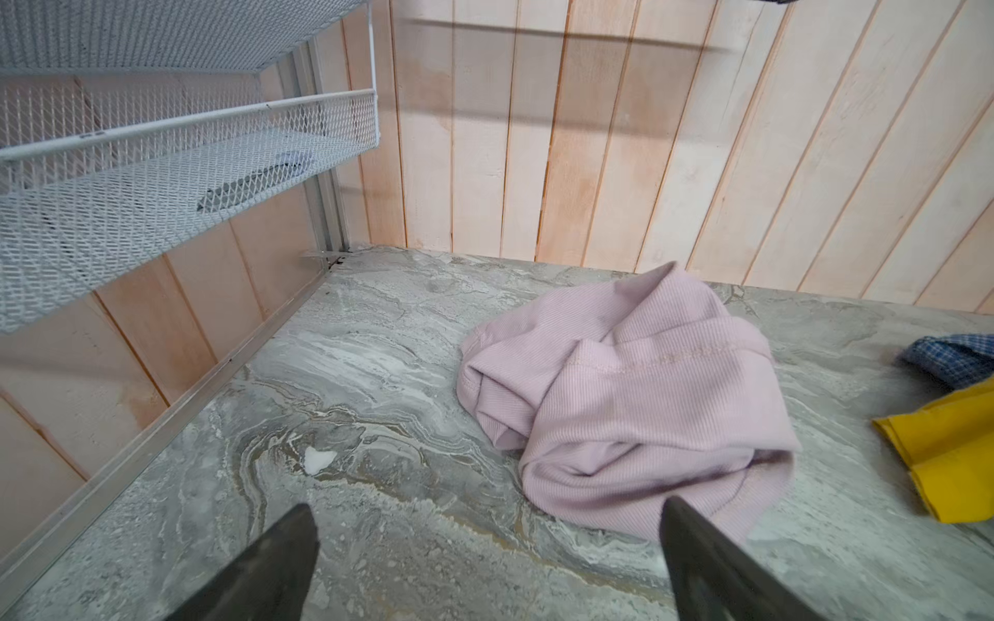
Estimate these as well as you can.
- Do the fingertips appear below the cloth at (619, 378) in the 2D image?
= yes
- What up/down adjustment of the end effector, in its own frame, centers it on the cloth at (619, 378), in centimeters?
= down by 3.9
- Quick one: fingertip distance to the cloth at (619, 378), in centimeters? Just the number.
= 14.7
